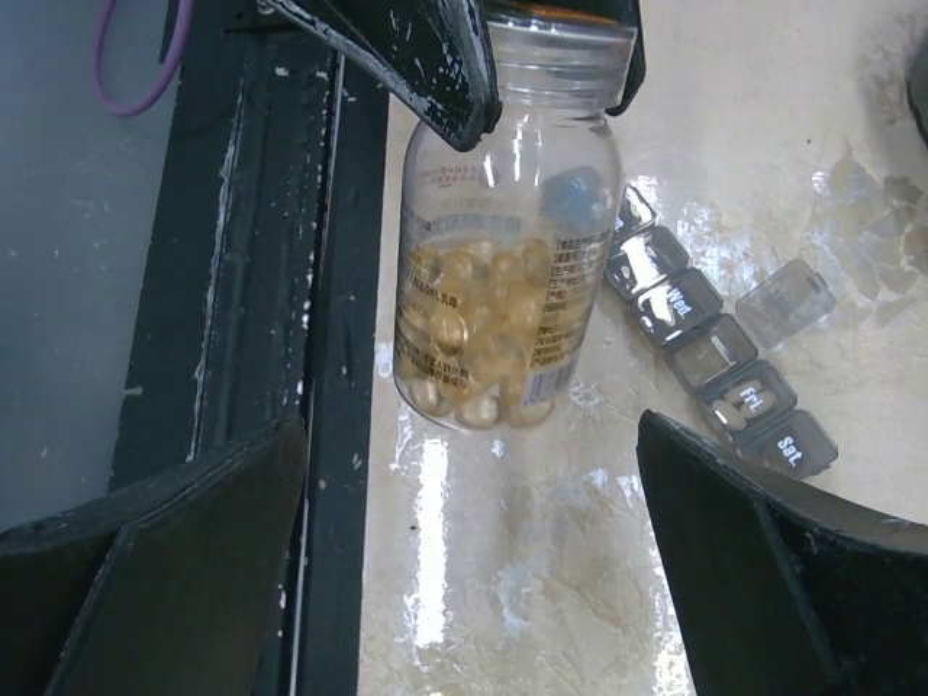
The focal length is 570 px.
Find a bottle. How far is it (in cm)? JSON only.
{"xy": [508, 224], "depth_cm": 11.7}
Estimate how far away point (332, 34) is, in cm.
11.2
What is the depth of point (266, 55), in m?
0.389
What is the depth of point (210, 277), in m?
0.348
